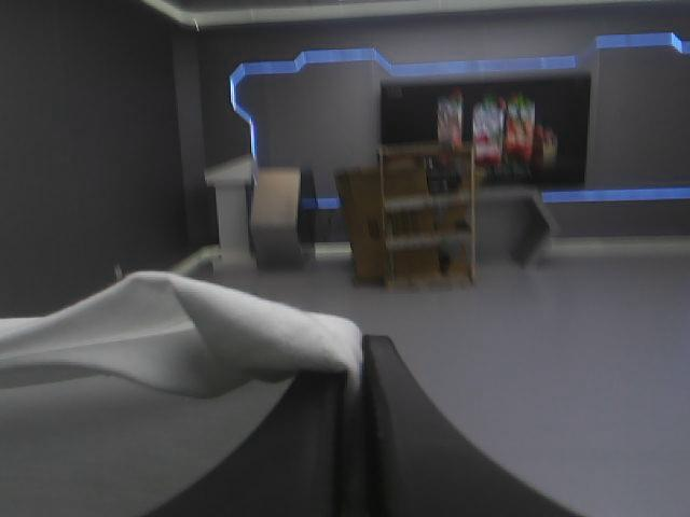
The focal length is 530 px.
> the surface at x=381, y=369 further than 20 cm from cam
no
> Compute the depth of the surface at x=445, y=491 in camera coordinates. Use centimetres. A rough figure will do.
I'd estimate 6 cm.
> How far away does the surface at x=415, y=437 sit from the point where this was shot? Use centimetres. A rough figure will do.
That's 8 cm.
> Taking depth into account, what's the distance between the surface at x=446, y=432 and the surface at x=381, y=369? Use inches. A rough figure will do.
About 1 in apart.
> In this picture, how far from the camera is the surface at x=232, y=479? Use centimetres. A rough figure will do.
Maybe 7 cm.
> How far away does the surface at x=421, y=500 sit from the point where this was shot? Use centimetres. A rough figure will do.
Roughly 6 cm.
